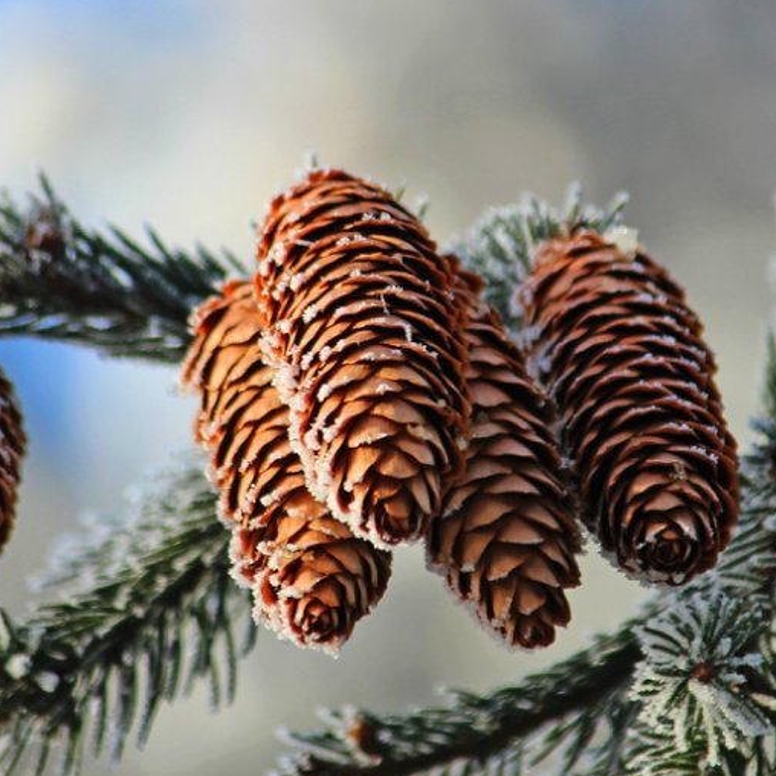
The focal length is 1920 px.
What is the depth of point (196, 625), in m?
0.288
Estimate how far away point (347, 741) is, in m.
0.270
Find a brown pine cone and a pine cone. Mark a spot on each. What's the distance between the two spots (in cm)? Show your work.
Brown pine cone: at (504, 497), depth ≈ 24.2 cm
Pine cone: at (362, 350), depth ≈ 23.6 cm
Offset in the image plane ≈ 2.5 cm
Depth offset = 24.2 - 23.6 = 0.6 cm
Distance = √(offset in the image plane² + depth offset²) = √(2.5² + 0.6²) = 2.6 cm
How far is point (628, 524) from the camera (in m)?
0.240
